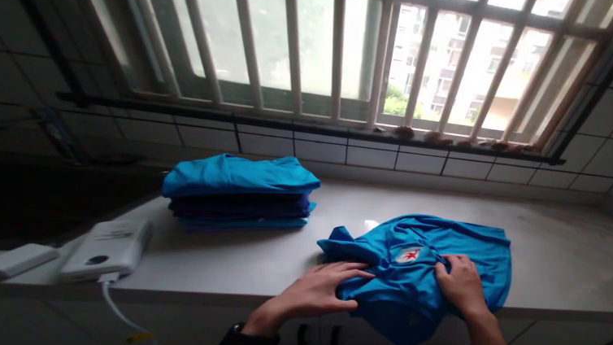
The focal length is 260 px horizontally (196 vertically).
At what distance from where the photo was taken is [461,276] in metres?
0.31

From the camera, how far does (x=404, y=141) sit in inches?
28.48

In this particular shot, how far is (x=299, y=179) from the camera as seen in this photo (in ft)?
1.77

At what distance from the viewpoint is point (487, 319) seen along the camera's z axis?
240mm

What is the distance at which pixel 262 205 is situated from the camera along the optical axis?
549 mm

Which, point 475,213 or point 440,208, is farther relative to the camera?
point 440,208

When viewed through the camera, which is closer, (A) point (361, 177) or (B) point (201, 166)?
(B) point (201, 166)

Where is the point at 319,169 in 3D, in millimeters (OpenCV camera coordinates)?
(42, -11, 863)

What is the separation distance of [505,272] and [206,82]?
2.977ft

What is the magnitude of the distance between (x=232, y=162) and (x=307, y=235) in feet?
0.75

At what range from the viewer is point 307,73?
2.646ft

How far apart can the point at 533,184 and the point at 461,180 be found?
0.837ft

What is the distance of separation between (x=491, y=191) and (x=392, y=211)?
369mm

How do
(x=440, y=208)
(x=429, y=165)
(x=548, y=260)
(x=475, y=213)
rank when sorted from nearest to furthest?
(x=548, y=260) < (x=475, y=213) < (x=440, y=208) < (x=429, y=165)

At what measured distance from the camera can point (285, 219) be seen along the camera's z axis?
54.4 cm

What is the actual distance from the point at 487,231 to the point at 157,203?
69.2 cm

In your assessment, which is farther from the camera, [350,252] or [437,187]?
[437,187]

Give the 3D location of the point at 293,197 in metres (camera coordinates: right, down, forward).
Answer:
(-0.024, 0.066, 0.544)

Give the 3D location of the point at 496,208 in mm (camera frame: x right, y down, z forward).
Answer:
(546, 125, 625)

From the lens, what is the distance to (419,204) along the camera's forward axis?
2.343 ft

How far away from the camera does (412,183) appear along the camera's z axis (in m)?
0.80

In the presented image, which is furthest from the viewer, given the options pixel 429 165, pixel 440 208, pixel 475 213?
pixel 429 165

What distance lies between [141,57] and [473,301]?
0.98 m
